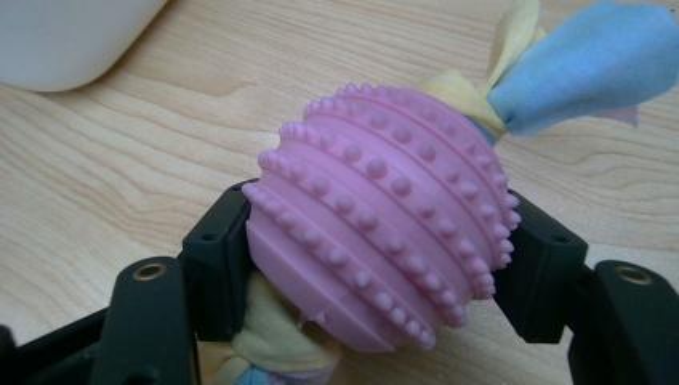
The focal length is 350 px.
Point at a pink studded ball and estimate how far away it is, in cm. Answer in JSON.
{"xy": [383, 220], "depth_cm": 5.9}
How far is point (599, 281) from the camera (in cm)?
6.3
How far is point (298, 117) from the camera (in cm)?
15.4
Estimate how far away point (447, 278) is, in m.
0.06
